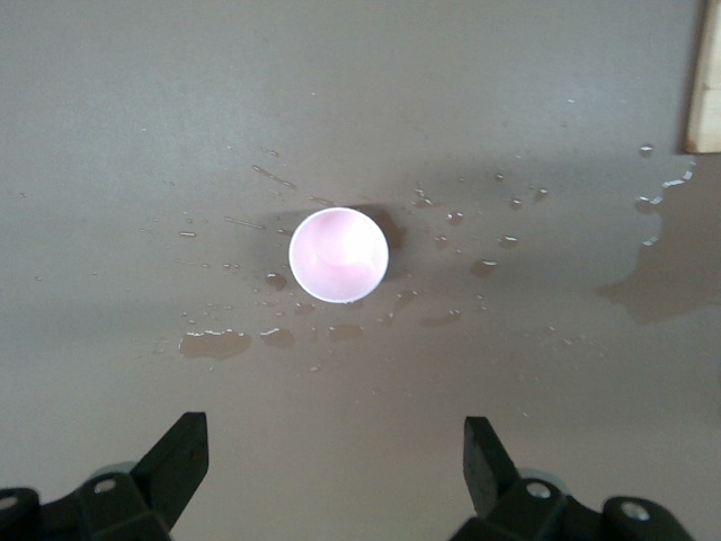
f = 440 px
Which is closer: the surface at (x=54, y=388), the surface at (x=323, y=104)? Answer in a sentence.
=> Between the surface at (x=54, y=388) and the surface at (x=323, y=104), the one that comes first in depth is the surface at (x=323, y=104).
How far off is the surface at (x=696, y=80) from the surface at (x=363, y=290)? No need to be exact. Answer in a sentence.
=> In the real scene, the surface at (x=363, y=290) and the surface at (x=696, y=80) are separated by 358 mm, point to point.
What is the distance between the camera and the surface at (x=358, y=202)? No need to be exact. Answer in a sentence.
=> In camera coordinates, the surface at (x=358, y=202) has a depth of 414 mm.
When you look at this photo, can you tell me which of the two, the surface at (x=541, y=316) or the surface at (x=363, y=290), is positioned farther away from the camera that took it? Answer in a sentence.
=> Of the two, the surface at (x=541, y=316) and the surface at (x=363, y=290), the farther is the surface at (x=541, y=316).
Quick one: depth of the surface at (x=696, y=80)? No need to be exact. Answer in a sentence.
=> The z-distance from the camera to the surface at (x=696, y=80) is 393 mm.
